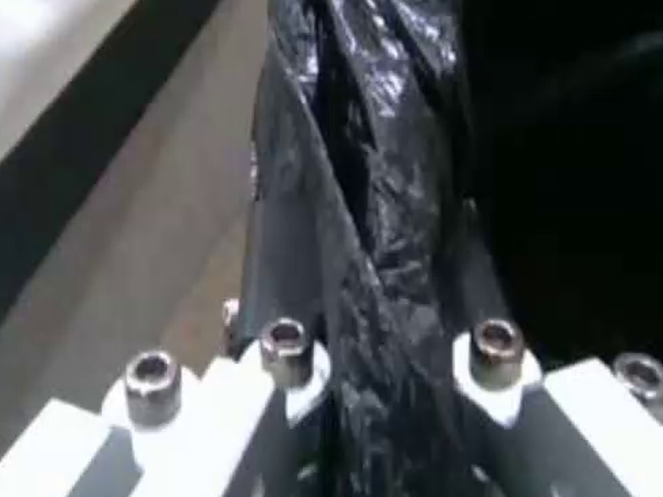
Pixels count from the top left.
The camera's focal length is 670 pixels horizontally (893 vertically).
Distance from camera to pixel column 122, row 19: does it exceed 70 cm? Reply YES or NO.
NO
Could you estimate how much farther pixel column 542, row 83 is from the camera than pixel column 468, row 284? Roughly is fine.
roughly 8 cm
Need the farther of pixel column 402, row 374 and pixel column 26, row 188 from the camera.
pixel column 26, row 188
